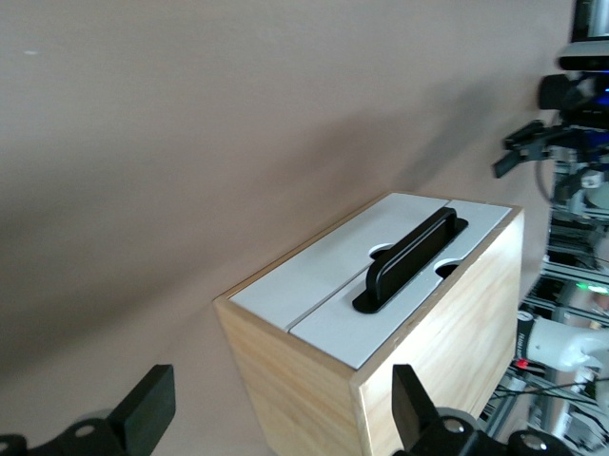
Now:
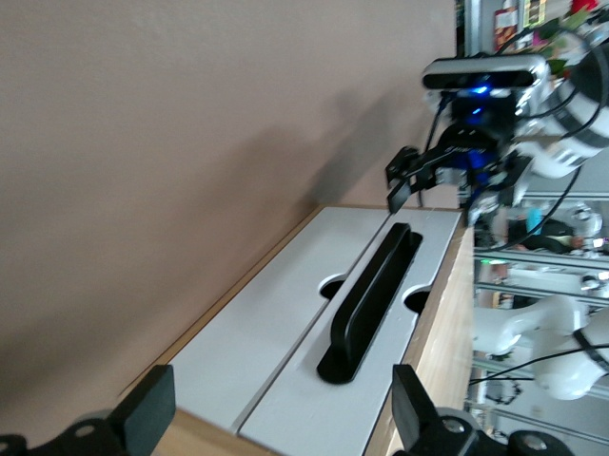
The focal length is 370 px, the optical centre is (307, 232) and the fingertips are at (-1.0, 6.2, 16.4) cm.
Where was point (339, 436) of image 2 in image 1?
[357, 343]
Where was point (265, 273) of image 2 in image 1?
[330, 236]
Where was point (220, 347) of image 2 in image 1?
[286, 280]
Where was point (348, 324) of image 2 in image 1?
[379, 274]
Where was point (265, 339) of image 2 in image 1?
[320, 280]
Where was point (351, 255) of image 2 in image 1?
[403, 231]
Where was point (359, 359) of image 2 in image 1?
[385, 300]
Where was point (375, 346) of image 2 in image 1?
[401, 294]
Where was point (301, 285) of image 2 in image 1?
[356, 248]
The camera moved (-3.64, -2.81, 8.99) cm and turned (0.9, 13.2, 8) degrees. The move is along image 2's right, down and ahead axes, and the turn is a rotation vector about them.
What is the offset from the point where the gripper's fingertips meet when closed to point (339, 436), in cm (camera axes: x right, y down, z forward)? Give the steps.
Match in image 1: (357, 343)
Lens distortion: small
Without the rotation = (357, 343) rotated by (-0.9, -13.2, -8) degrees = (287, 346)
Shift in y = 346 − 436 = -90 px
Pixels from centre = 346 − 232 = 114 px
Depth = (focal length × move down − pixels from centre × move ahead) ÷ shift = (370 × (-2.81) − 114 × 8.99) ÷ (-90) = (-1039.7 − 1024.86) ÷ (-90) = -2064.56 ÷ (-90) = 22.9 cm
Right of the camera ≈ 2.0 cm
Down from the camera ≈ 12.8 cm
Offset = (right, down, depth) − fingertips = (2.0, 12.8, 22.9) − (-1.0, 6.2, 16.4) = (3.0, 6.6, 6.5) cm
Would the fingertips close on that exact spot? no
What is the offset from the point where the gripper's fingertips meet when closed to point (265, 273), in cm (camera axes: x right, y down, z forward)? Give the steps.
Match in image 1: (330, 236)
Lens distortion: small
Without the rotation = (330, 236) rotated by (-0.9, -13.2, -8) degrees = (245, 245)
Shift in y = 245 − 273 = -28 px
Pixels from centre = 245 − 232 = 13 px
Depth = (focal length × move down − pixels from centre × move ahead) ÷ shift = (370 × (-2.81) − 13 × 8.99) ÷ (-28) = (-1039.7 − 116.87) ÷ (-28) = -1156.57 ÷ (-28) = 41.3 cm
Right of the camera = (x − centre x) × depth ÷ focal length = (265 − 307) × 41.3 ÷ 370 = -4.7 cm
Down from the camera = (y − centre y) × depth ÷ focal length = (273 − 232) × 41.3 ÷ 370 = 4.6 cm
Offset = (right, down, depth) − fingertips = (-4.7, 4.6, 41.3) − (-1.0, 6.2, 16.4) = (-3.7, -1.6, 24.9) cm
Would the fingertips close on that exact spot? no
